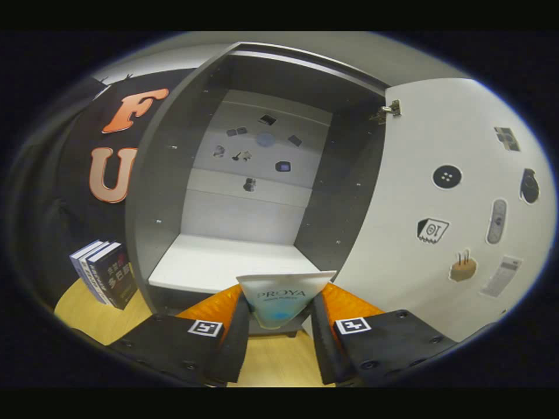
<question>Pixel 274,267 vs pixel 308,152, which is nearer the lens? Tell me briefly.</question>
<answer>Between pixel 274,267 and pixel 308,152, the one that comes first in depth is pixel 274,267.</answer>
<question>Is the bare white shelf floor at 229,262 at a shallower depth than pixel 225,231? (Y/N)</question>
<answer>Y</answer>
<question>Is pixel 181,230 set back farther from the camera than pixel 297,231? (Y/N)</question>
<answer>N</answer>
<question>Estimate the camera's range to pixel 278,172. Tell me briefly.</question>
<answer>Pixel 278,172 sits 59.6 cm from the camera.</answer>
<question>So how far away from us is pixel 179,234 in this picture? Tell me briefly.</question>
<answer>Pixel 179,234 is at a depth of 51.3 cm.</answer>
